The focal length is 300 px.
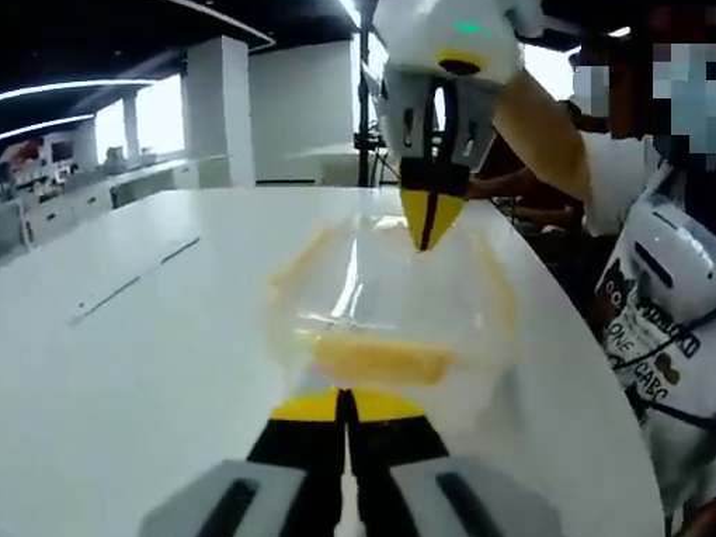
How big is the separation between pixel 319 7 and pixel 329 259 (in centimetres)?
445.9

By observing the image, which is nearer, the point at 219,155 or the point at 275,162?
the point at 219,155

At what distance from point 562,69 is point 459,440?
16.174 feet

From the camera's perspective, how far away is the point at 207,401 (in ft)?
0.612

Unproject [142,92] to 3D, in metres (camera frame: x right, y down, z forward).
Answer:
(-4.249, -3.443, 3.909)

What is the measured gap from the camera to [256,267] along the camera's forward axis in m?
0.390

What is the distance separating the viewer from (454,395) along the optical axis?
0.198m

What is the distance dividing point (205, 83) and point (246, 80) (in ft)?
2.438

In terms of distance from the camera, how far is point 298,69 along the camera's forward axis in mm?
4163

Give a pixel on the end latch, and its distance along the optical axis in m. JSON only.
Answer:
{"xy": [376, 361], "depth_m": 0.235}

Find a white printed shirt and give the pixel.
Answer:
[684, 342]

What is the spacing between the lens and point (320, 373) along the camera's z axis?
223mm

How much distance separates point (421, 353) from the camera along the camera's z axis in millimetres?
242

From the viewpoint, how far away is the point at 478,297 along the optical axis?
31.9 cm

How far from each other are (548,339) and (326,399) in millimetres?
247

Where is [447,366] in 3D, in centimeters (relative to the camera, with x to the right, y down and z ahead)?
(7.4, 8.0, 22.7)

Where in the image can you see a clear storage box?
[376, 300]

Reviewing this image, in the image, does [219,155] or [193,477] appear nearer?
[193,477]

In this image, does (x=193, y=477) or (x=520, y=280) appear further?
(x=520, y=280)

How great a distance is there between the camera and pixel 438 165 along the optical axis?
0.190 m

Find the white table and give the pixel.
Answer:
(82,392)
